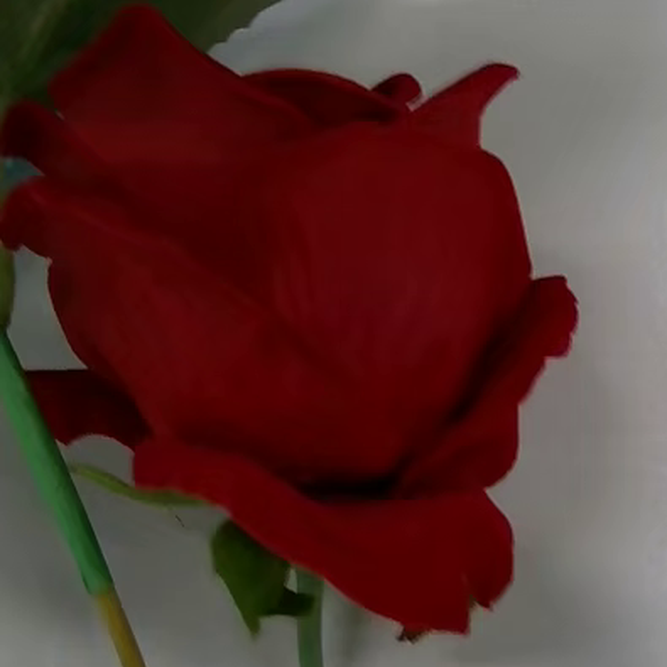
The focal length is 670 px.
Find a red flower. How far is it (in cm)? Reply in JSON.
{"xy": [347, 330], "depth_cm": 7.9}
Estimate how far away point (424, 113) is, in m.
0.083
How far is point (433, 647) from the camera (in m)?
0.127
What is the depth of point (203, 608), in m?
0.133
